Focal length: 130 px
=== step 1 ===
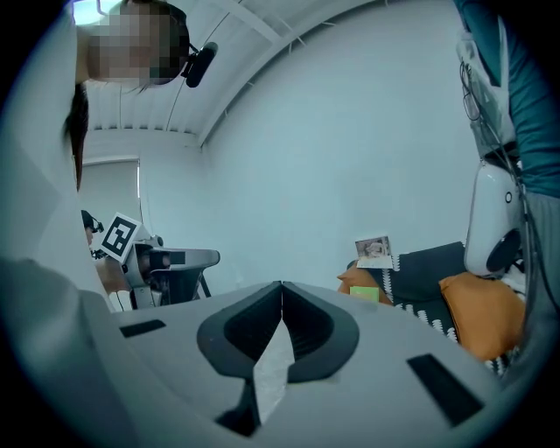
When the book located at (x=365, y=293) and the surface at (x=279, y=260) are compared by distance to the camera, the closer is the book located at (x=365, y=293).
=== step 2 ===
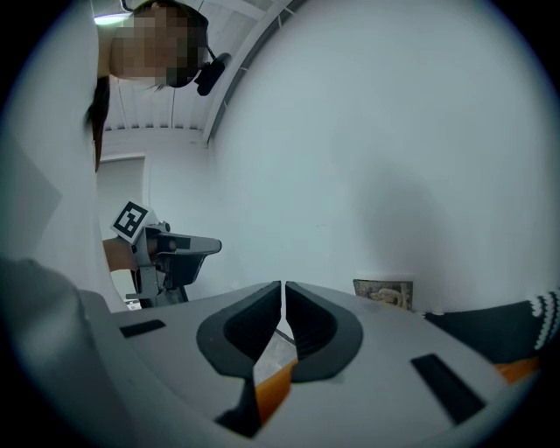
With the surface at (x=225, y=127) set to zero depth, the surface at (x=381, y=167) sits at -1.09 m.
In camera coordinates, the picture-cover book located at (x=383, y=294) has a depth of 0.36 m.
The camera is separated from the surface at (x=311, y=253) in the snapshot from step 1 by 1.07 m.
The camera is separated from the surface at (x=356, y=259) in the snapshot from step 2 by 0.48 m.
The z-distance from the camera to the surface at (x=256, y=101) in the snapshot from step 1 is 1.18 m.
